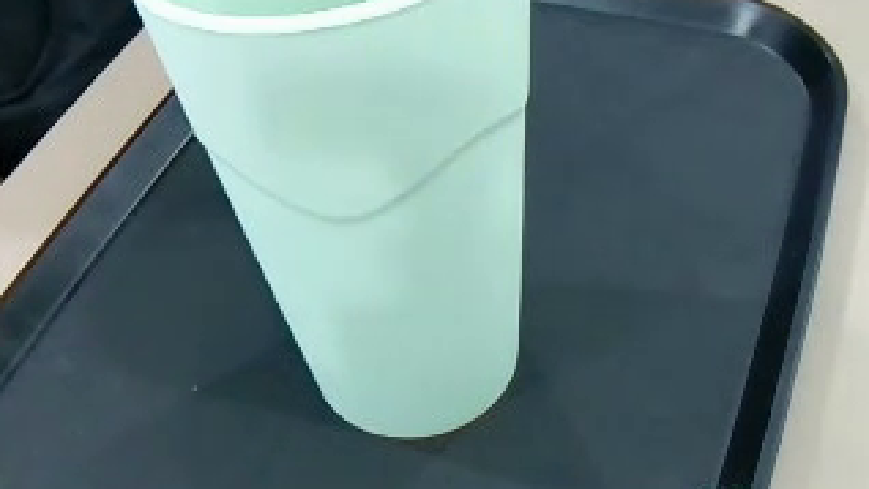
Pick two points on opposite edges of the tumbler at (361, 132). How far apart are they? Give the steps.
Physical size ≈ 7.4 cm
Edges: (226, 196), (528, 53)
Apparent size = √((528 - 226)² + (196 - 53)²) = 334 px
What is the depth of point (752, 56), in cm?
39.1
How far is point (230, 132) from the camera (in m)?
0.198
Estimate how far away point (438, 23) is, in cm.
17.8
